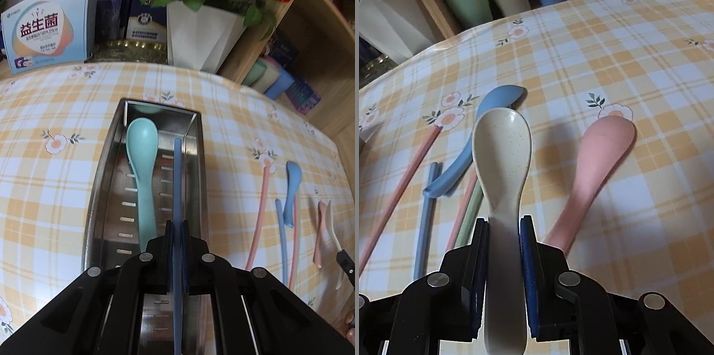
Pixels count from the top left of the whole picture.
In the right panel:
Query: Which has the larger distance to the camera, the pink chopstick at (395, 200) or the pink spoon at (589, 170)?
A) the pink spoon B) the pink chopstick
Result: B
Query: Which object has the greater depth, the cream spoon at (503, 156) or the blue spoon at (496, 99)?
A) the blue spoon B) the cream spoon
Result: A
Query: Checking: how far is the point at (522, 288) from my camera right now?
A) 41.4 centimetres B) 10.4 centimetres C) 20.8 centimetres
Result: B
